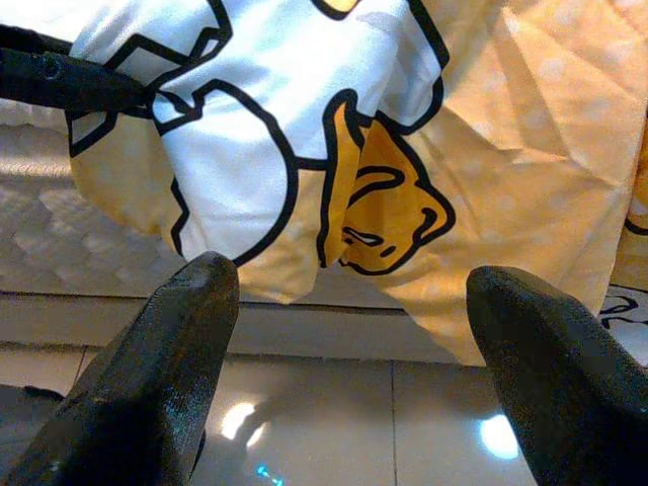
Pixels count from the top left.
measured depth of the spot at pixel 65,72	20.4 cm
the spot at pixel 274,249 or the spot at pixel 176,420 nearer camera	the spot at pixel 176,420
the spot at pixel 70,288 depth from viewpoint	47.6 cm
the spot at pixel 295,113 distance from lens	21.2 cm
